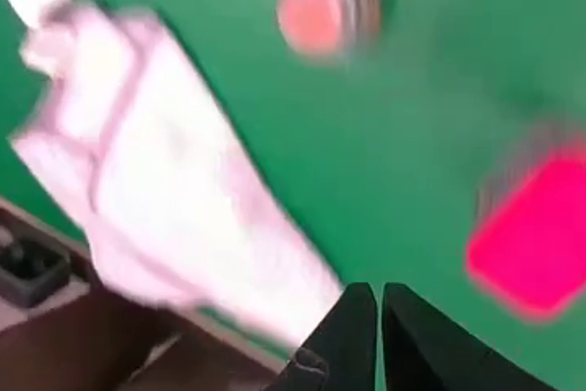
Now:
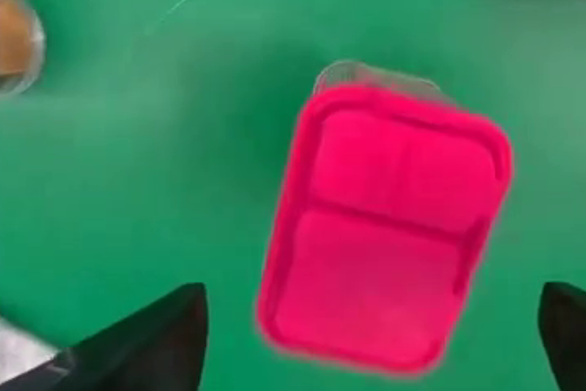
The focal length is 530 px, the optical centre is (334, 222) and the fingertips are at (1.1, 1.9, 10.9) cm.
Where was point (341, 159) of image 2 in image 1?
[554, 196]
